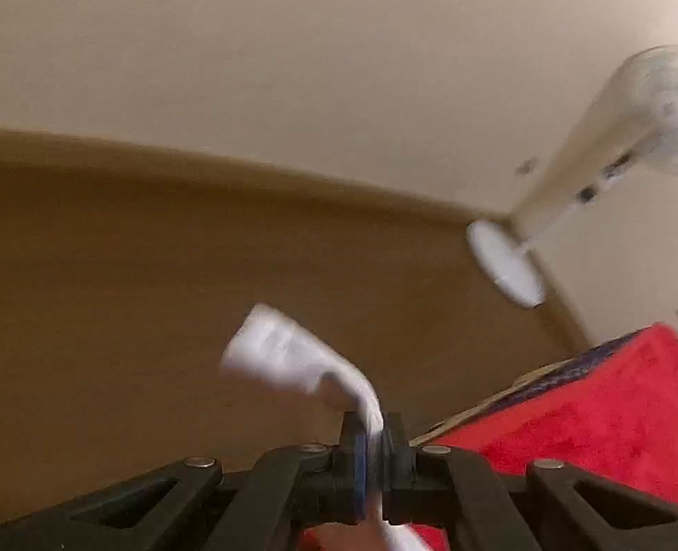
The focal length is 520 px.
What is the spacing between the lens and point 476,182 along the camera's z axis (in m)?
1.710

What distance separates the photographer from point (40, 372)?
0.587 meters

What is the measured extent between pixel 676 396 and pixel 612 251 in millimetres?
1069

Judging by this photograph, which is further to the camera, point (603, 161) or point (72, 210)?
point (603, 161)

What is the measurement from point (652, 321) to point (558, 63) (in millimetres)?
1058

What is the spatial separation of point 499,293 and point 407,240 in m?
0.416

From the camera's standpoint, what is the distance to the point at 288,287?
3.354 ft

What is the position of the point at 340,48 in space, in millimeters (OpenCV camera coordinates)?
(-2, -456, 976)

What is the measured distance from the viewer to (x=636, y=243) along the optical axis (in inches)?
68.63

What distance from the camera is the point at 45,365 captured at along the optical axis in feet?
1.964

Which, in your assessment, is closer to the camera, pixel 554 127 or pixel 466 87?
pixel 466 87

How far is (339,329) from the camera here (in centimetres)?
104.9

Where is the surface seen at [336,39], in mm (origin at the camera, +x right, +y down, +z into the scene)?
(-11, -466, 952)

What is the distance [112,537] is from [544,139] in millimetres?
1837

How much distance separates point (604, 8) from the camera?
3.816 ft

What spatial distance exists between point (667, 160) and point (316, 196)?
1.175 meters

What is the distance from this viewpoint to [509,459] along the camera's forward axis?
0.378 metres

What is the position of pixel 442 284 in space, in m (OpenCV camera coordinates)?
(0.294, 0.024, 1.461)

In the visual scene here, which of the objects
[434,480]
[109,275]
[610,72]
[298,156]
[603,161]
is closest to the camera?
[434,480]

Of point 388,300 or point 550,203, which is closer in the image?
point 388,300

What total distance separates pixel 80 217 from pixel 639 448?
909 millimetres

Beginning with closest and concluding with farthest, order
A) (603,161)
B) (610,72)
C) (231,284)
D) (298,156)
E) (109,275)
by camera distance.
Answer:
(109,275)
(231,284)
(298,156)
(610,72)
(603,161)

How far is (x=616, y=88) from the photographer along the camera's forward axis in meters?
1.503
